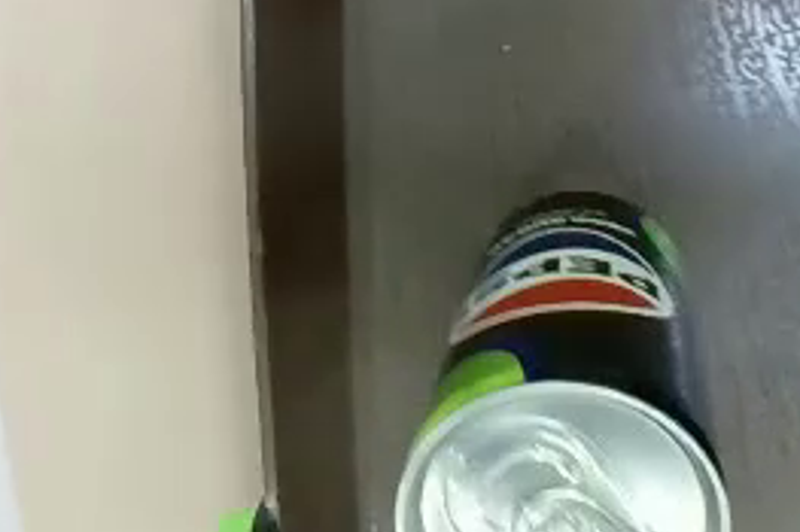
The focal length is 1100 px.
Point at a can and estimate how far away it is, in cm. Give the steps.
Location: (558, 503)
Edges: (406, 465), (698, 405)
Size in pixels = sqrt((698 - 406)^2 + (465 - 405)^2) = 298 px
True size ≈ 4.7 cm
Distance = focal length * true size / size in pixels = 1100 * 4.7 / 298 = 17.3 cm
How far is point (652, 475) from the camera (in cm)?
16.5
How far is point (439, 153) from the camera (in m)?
0.274
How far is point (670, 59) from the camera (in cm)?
26.6
